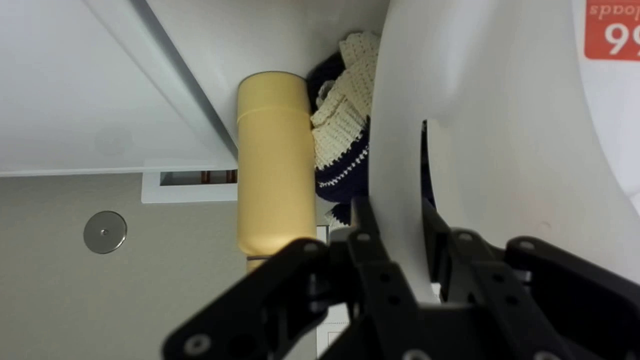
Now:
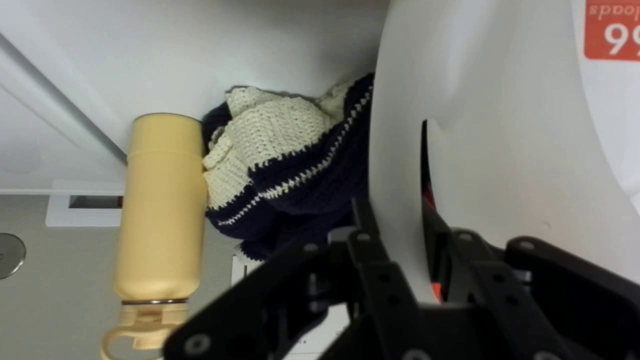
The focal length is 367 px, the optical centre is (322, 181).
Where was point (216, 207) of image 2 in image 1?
[321, 166]
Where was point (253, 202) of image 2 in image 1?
[357, 160]
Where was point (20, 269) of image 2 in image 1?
[123, 244]
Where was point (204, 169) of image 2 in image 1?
[312, 126]
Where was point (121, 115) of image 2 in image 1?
[229, 77]
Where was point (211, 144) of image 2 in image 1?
[319, 99]
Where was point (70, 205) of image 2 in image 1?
[161, 182]
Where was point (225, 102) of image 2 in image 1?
[336, 52]
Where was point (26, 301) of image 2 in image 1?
[131, 272]
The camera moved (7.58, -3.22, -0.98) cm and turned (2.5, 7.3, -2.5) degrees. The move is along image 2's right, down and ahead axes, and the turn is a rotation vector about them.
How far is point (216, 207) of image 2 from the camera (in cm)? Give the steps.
In image 1: (321, 166)
Lens distortion: small
Without the rotation = (321, 166) rotated by (-2.5, -7.3, 2.5) degrees = (274, 181)
Disparity in x = 274 − 216 = 58 px
Pixels from centre = 274 − 322 = -48 px
Depth = (focal length × move right − pixels from centre × move ahead) ÷ disparity = (367 × 7.58 − (-48) × (-0.98)) ÷ 58 = (2781.86 − 47.04) ÷ 58 = 2734.82 ÷ 58 = 47.2 cm
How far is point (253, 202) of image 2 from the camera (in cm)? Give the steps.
In image 1: (357, 160)
Lens distortion: small
Without the rotation = (357, 160) rotated by (-2.5, -7.3, 2.5) degrees = (311, 177)
Disparity in x = 311 − 253 = 58 px
Pixels from centre = 311 − 322 = -11 px
Depth = (focal length × move right − pixels from centre × move ahead) ÷ disparity = (367 × 7.58 − (-11) × (-0.98)) ÷ 58 = (2781.86 − 10.78) ÷ 58 = 2771.08 ÷ 58 = 47.8 cm
